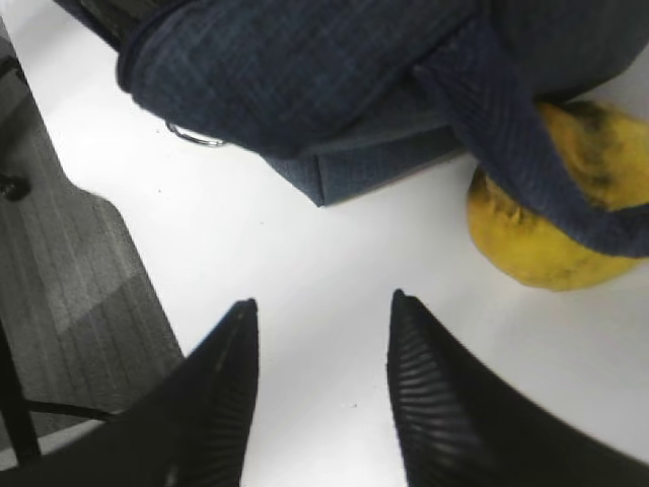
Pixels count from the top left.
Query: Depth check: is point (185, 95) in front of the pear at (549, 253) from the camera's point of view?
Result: Yes
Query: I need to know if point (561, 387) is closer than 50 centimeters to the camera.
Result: Yes
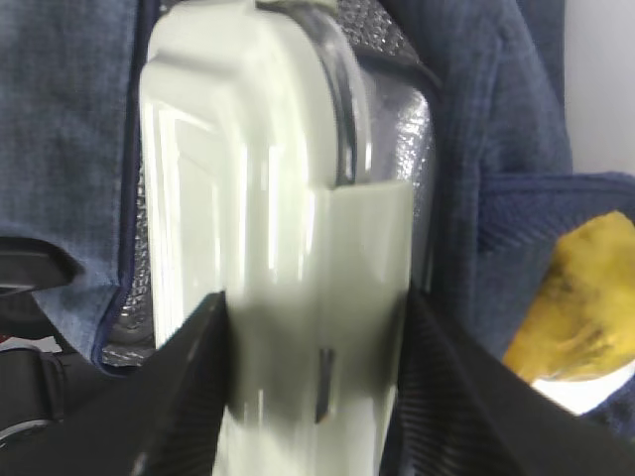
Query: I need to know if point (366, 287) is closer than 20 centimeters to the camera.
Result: Yes
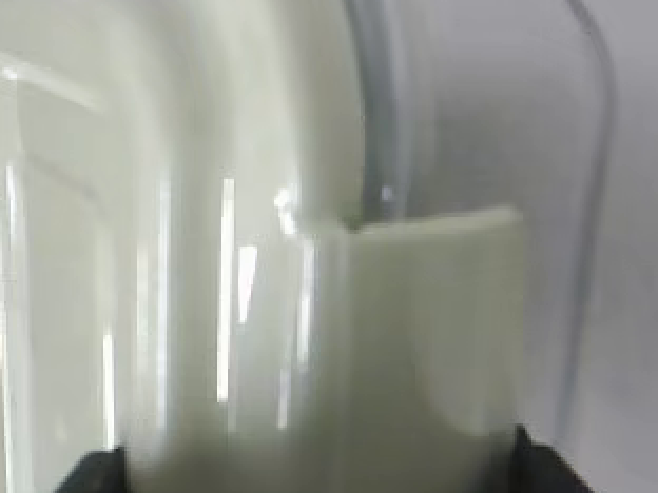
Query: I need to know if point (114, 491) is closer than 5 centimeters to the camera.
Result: No
